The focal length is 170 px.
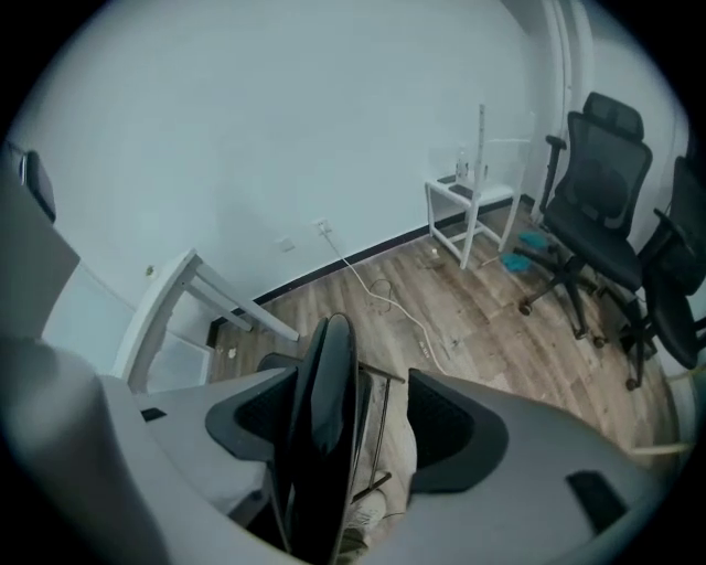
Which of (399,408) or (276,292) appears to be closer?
(399,408)

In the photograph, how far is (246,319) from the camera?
4.141ft

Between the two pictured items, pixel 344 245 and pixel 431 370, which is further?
pixel 344 245

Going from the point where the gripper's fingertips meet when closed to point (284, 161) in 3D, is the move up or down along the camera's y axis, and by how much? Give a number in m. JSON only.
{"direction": "up", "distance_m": 0.663}

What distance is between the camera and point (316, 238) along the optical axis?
1023 millimetres

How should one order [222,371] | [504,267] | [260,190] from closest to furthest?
[260,190]
[504,267]
[222,371]

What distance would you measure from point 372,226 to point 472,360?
947mm

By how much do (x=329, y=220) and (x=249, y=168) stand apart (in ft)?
1.693

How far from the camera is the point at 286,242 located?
985 millimetres

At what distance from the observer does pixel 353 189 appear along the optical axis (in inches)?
33.58

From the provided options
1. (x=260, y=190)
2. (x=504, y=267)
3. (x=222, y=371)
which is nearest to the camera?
(x=260, y=190)

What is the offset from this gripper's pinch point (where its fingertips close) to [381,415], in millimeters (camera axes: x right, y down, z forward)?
(130, 526, 525)

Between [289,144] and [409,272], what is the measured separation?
982mm

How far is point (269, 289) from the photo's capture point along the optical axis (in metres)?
1.220

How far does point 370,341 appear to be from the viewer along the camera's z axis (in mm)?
859

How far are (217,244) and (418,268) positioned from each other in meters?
1.298

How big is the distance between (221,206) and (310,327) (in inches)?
34.90

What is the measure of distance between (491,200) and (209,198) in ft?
4.743

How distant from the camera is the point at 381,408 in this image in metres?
0.650

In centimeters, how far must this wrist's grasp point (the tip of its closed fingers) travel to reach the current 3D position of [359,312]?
88.3

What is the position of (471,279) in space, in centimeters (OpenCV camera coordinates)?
(70.3, -3.9, 87.3)

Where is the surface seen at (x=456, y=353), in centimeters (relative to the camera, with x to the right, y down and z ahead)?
(48.6, 32.0, 68.6)

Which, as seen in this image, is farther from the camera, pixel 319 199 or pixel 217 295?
pixel 217 295

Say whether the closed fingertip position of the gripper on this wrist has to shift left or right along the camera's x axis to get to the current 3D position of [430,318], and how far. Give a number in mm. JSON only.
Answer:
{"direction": "right", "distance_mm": 415}

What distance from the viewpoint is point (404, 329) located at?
839 millimetres

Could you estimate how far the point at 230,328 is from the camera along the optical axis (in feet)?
4.179

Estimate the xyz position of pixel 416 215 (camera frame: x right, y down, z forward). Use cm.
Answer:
(43.2, -48.6, 105.6)
